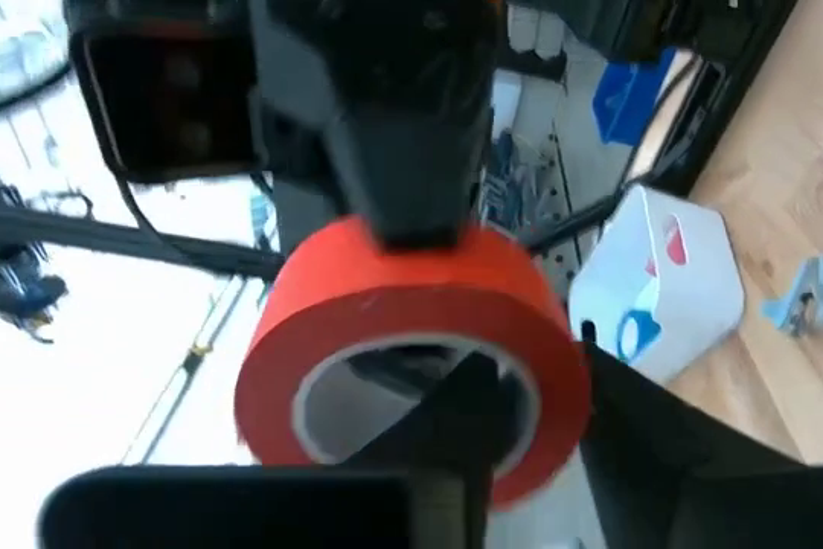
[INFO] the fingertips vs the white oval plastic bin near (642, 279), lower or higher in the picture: Lower.
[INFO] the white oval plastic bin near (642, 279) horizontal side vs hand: Right.
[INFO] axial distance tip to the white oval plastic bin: 38.9 centimetres.
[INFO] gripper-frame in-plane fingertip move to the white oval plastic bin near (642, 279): 15.6 centimetres to the right and 12.9 centimetres down.
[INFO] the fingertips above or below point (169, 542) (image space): Above.
